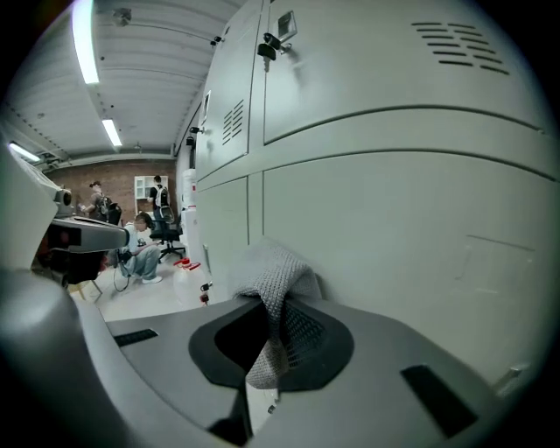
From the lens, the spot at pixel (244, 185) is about 17 cm away.
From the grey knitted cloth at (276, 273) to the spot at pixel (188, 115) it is 436 cm.
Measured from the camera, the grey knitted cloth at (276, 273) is 10 cm away.
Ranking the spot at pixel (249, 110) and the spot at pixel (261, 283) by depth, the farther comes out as the spot at pixel (249, 110).
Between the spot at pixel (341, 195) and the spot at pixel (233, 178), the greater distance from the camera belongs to the spot at pixel (233, 178).
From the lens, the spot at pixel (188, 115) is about 244 cm away.
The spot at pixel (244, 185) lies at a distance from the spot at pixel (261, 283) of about 13 cm.
